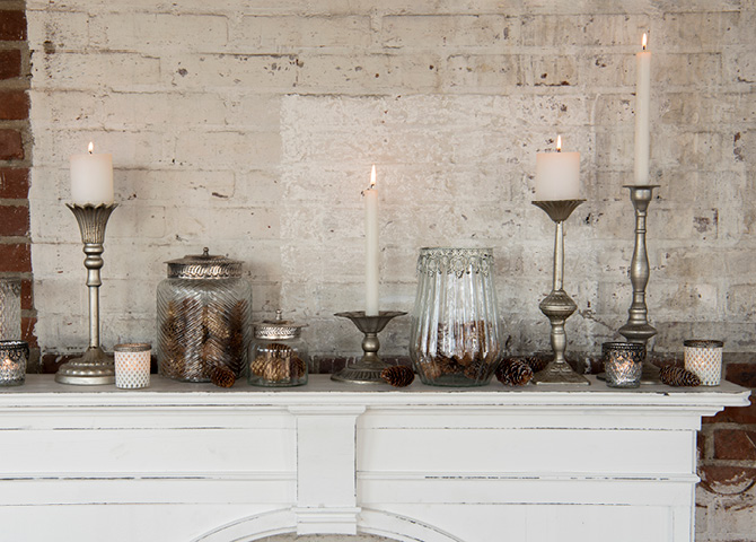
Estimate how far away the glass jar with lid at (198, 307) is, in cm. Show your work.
Endpoints: (205, 247), (205, 382)
True span ≈ 22.5 cm
Apparent span = 382 − 247 = 135 px
Focal length ≈ 730 px
Depth = focal length × true span / apparent span = 730 × 22.5 / 135 = 121.7 cm
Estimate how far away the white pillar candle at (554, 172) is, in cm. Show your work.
Endpoints: (559, 135), (559, 200)
True span ≈ 10.8 cm
Apparent span = 200 − 135 = 65 px
Depth = focal length × true span / apparent span = 730 × 10.8 / 65 = 121.3 cm
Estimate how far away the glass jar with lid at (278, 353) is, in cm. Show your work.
Endpoints: (278, 309), (278, 387)
True span ≈ 12.4 cm
Apparent span = 387 − 309 = 78 px
Depth = focal length × true span / apparent span = 730 × 12.4 / 78 = 116.1 cm
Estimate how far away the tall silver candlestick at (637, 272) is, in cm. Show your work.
Endpoints: (639, 185), (642, 382)
True span ≈ 33.8 cm
Apparent span = √((642 − 639)² + (382 − 185)²) = 197 px
Depth = focal length × true span / apparent span = 730 × 33.8 / 197 = 125.2 cm
